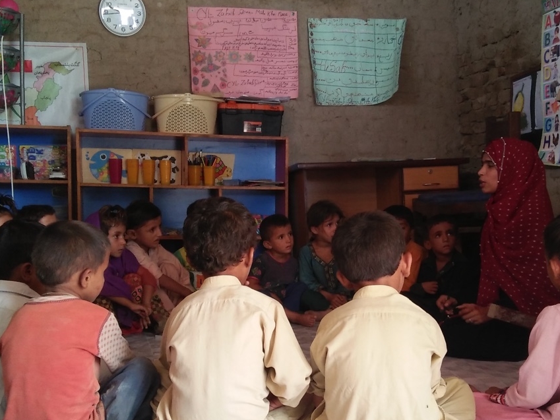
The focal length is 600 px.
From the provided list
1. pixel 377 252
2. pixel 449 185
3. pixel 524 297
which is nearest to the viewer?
pixel 377 252

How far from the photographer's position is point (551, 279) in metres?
2.05

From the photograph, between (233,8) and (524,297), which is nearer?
(524,297)

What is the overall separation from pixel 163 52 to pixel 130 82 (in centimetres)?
38

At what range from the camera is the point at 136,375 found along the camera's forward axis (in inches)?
79.7

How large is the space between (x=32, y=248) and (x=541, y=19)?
341cm

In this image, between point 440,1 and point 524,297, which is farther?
point 440,1

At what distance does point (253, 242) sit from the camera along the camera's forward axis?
6.59ft

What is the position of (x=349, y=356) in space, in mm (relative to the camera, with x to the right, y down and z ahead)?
(203, 424, 1749)

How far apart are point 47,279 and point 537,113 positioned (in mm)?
3468

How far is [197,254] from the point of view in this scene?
6.38 feet

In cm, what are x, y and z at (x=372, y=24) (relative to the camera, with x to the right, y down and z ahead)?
(81, -164, 532)

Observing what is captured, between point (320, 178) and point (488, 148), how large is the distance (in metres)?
2.03

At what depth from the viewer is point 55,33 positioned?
15.9 feet

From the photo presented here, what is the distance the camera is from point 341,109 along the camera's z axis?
5.33 m

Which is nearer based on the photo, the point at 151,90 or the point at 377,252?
the point at 377,252

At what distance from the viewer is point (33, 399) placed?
1818mm

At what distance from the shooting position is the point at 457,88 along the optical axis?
5.51 meters

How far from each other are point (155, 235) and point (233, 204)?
1.97 meters

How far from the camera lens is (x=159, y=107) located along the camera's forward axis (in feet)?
15.3

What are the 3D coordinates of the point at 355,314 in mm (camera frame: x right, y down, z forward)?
(221, 308, 1771)

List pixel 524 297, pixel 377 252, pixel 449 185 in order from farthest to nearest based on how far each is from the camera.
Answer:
pixel 449 185
pixel 524 297
pixel 377 252

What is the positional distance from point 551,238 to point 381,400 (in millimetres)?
817
